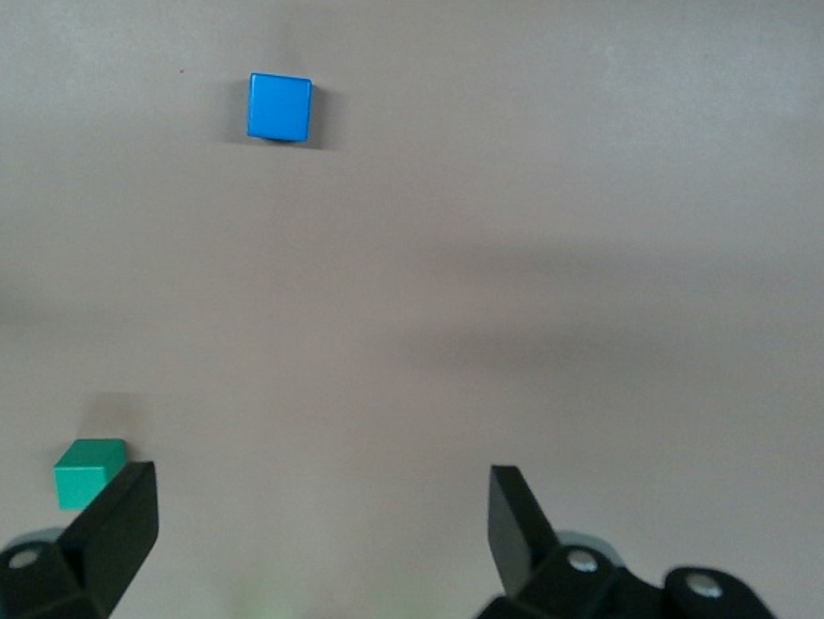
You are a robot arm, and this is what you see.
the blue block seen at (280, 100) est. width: 0.05 m.
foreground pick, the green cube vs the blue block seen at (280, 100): The blue block.
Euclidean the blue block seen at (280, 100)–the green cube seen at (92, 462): 0.39 m.
